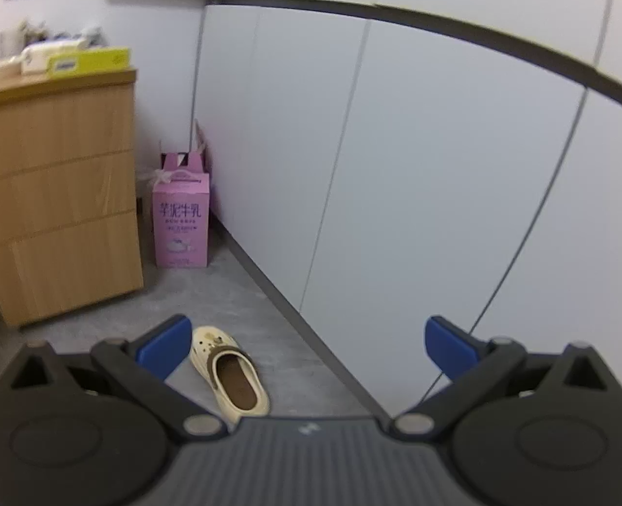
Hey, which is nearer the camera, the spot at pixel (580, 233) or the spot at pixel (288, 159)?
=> The spot at pixel (580, 233) is closer to the camera.
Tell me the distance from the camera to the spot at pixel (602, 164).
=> Close to 28.4 centimeters.
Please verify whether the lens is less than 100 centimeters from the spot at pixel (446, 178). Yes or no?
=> yes
